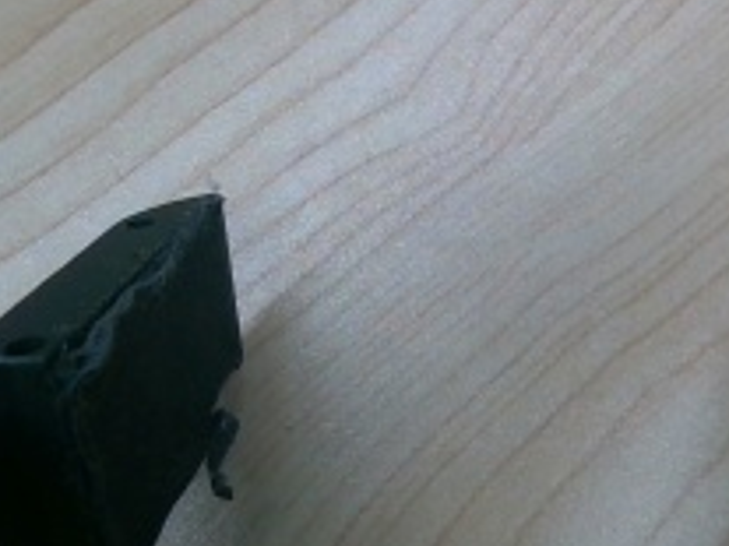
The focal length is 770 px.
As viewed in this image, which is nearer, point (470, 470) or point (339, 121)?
point (470, 470)

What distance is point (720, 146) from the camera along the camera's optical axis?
4.19 inches

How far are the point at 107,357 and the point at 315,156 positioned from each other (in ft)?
0.184

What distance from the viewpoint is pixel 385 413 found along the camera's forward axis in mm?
98

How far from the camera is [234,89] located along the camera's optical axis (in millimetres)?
122

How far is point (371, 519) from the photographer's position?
93 mm

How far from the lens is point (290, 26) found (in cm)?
12.6

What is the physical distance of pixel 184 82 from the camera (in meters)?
0.123

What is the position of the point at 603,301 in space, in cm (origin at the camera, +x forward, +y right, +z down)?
(10.0, 3.2, 0.4)

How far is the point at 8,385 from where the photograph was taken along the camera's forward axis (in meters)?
0.061

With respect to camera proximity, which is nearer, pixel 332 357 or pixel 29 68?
pixel 332 357

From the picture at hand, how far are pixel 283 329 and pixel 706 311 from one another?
0.057 m

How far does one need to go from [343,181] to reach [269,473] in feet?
0.137

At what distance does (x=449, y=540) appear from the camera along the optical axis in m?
0.091

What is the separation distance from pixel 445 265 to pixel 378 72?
35 mm

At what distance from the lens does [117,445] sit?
0.067 metres

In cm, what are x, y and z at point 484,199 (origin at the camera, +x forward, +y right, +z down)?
(10.8, 1.7, -1.1)

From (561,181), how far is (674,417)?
0.121 ft

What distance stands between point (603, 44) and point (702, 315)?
1.85 inches

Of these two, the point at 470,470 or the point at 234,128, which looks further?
the point at 234,128

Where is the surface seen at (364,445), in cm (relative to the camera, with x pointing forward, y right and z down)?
(9.7, 0.0, 2.1)
